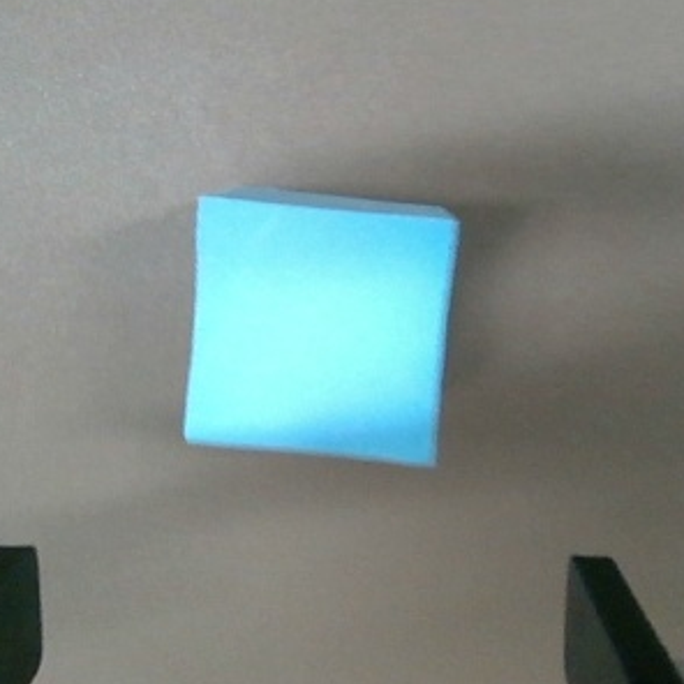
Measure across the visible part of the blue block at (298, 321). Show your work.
True size ≈ 5.8 cm
Endpoints: (195, 312), (444, 336)
Apparent size = √((444 - 195)² + (336 - 312)²) = 250 px
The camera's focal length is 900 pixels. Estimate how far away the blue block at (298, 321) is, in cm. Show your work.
Depth = focal length · true size / apparent size = 900 · 5.8 / 250 = 20.9 cm
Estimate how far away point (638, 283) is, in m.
0.27
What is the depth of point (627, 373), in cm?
27.0
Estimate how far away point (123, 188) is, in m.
0.27
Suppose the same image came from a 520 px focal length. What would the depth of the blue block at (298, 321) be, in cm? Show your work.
Depth = focal length · true size / apparent size = 520 · 5.8 / 250 = 12.1 cm
